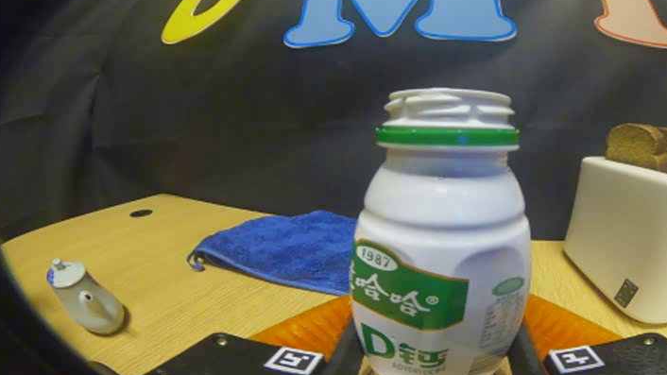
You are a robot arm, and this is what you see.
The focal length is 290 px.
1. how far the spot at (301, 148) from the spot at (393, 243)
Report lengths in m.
0.390 metres
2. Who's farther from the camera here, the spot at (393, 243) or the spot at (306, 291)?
The spot at (306, 291)
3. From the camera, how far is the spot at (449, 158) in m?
0.070 metres
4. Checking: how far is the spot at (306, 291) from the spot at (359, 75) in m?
0.319 metres
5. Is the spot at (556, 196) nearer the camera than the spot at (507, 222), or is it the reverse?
The spot at (507, 222)
